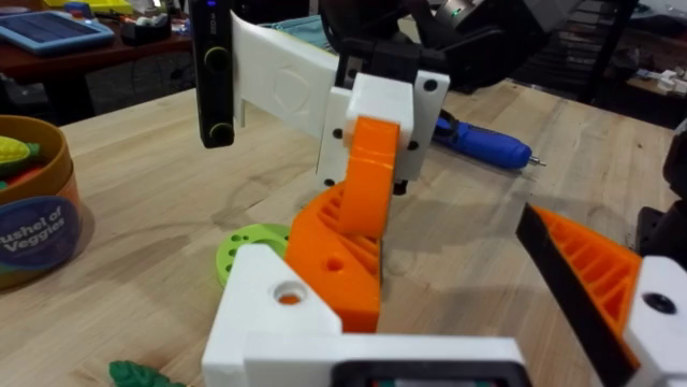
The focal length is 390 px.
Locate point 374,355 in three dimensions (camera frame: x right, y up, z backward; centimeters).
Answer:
(0.6, -2.7, -6.7)

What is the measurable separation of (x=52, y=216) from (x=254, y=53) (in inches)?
8.46

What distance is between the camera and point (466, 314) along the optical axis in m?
0.351

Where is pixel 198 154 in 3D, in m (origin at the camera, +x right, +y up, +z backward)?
(-0.187, 0.057, -0.514)

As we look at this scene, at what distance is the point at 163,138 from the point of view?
539mm

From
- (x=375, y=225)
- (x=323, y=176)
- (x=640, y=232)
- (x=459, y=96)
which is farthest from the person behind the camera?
(x=459, y=96)

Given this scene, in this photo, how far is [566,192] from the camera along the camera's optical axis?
53.1 centimetres

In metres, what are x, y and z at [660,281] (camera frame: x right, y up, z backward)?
(0.081, -0.021, -0.098)

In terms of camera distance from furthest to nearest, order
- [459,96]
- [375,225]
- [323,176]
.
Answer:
1. [459,96]
2. [323,176]
3. [375,225]

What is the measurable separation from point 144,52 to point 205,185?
77.9cm

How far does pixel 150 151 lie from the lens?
51.0cm

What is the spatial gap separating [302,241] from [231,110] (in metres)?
0.201

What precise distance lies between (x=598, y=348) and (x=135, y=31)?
1186 mm

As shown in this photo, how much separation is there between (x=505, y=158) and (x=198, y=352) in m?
0.456

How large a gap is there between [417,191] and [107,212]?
352 mm

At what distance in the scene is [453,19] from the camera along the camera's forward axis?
0.943ft

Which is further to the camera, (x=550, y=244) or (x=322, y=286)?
(x=550, y=244)

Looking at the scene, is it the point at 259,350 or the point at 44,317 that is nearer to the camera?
the point at 259,350

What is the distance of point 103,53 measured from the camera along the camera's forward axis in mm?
964

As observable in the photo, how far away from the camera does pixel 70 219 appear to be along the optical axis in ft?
1.093

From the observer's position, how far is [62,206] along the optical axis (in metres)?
0.320

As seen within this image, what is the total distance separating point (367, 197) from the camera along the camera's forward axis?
114 mm

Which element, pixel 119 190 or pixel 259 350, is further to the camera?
pixel 119 190
